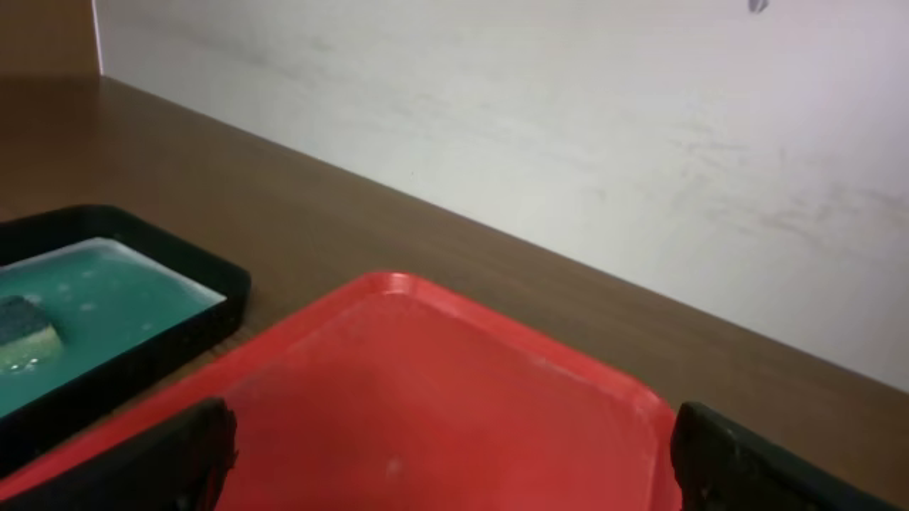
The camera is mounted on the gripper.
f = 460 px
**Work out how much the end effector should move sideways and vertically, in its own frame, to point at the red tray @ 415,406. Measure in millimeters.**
left 27 mm, down 169 mm

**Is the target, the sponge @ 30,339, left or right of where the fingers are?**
left

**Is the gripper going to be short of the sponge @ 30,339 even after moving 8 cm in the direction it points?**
yes

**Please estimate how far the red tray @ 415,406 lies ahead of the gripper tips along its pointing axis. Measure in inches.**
7.3 in

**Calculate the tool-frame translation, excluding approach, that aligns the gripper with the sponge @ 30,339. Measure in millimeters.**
left 268 mm, down 99 mm

